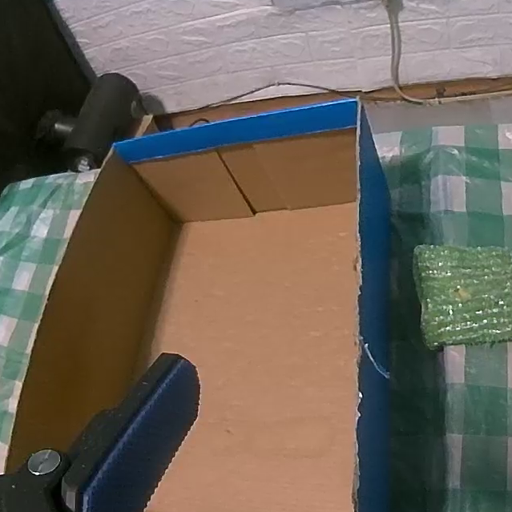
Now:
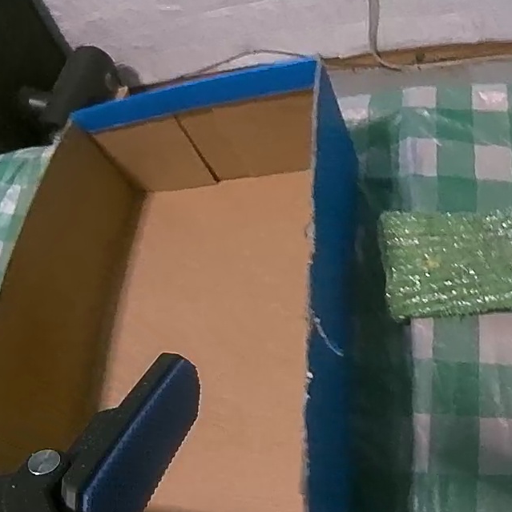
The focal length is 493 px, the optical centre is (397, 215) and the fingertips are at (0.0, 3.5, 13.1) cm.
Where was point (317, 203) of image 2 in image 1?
[362, 237]
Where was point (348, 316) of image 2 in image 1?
[387, 343]
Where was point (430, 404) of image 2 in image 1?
[462, 425]
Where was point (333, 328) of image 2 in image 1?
[380, 353]
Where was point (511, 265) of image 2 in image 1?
out of view
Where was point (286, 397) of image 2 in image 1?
[332, 418]
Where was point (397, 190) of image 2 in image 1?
[429, 225]
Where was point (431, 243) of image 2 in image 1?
[463, 276]
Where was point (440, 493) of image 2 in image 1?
[471, 507]
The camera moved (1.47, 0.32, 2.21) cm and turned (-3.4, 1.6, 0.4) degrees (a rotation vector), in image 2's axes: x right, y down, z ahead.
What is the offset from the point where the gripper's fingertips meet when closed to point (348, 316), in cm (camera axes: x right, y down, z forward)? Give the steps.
Match in image 1: (387, 343)
Lens distortion: small
Corrected for the turn = (387, 343) rotated by (3.4, -1.6, -0.4) degrees = (374, 312)
Shift in x = 374 - 348 = 26 px
Pixels from centre = 374 - 397 = -23 px
Depth = (focal length * move right - pixels from centre * move ahead) / shift = (493 * 1.47 - (-23) * 2.21) / 26 = (724.71 - (-50.83)) / 26 = 775.54 / 26 = 29.8 cm
Right of the camera = (x - centre x) * depth / focal length = (348 - 397) * 29.8 / 493 = -3.0 cm
Down from the camera = (y - centre y) * depth / focal length = (316 - 215) * 29.8 / 493 = 6.1 cm
From the fingertips = (right, down, depth) - fingertips = (-3.0, 6.1, 29.8) - (0.0, 3.5, 13.1) = (-3.0, 2.6, 16.7) cm
Would closing now pinch that exact spot? no
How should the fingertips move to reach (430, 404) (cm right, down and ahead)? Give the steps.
Match in image 1: (462, 425)
Lens distortion: too large to triangulate
Estimated depth ~ 27.8 cm
Right of the camera ~ 2.0 cm
Down from the camera ~ 11.3 cm
From the fingertips = (right, down, depth) - fingertips = (2.0, 11.3, 27.8) - (0.0, 3.5, 13.1) = (2.0, 7.8, 14.7) cm
Would closing now pinch that exact spot? no
